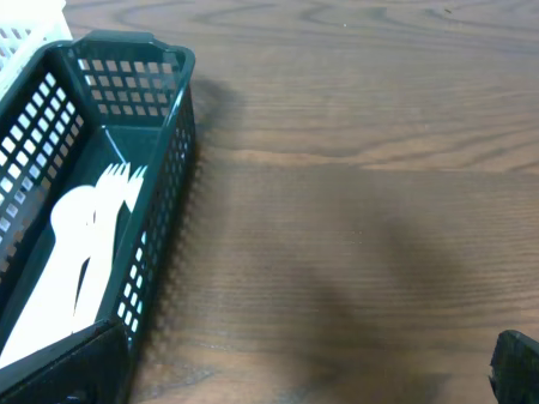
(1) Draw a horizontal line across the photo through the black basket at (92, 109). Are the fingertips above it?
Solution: no
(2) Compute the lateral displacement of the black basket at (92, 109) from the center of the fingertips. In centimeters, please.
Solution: left 20 cm
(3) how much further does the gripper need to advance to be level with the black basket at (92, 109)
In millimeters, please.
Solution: 296 mm
